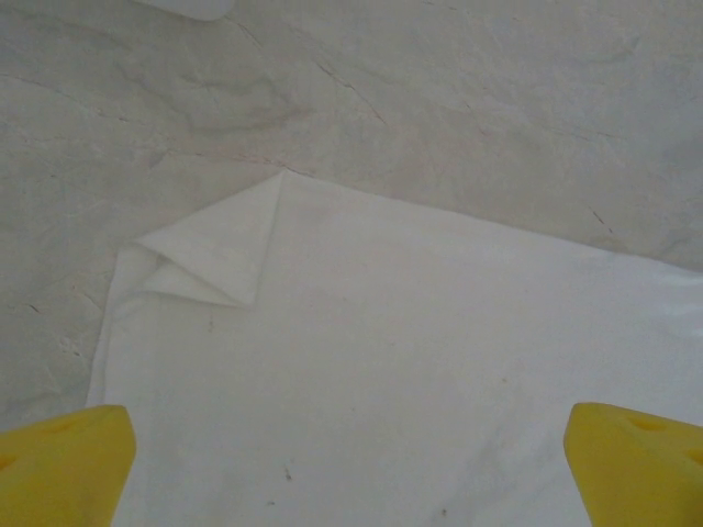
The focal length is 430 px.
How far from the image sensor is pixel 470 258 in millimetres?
243

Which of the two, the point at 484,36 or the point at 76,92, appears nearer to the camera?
the point at 76,92

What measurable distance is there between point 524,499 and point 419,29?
0.901 feet

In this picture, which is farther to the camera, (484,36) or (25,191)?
(484,36)

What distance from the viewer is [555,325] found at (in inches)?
9.77

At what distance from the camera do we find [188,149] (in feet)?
0.715

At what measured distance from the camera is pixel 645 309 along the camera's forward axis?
0.264 m

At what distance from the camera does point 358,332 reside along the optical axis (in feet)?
0.731

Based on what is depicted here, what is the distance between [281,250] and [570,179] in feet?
0.606

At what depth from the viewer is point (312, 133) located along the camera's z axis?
23.4 centimetres

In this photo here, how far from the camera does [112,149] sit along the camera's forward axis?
0.688ft

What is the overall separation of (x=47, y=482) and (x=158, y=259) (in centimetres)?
14.9

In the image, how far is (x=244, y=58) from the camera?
0.232 metres

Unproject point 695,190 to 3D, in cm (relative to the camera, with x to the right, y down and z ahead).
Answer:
(23.7, -5.0, 28.8)

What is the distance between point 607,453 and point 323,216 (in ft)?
0.562

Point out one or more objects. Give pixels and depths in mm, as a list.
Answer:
- fabric (385, 361): 223 mm

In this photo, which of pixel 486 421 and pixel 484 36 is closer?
pixel 486 421

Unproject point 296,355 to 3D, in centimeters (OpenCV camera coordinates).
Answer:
(-2.4, 4.5, 21.4)
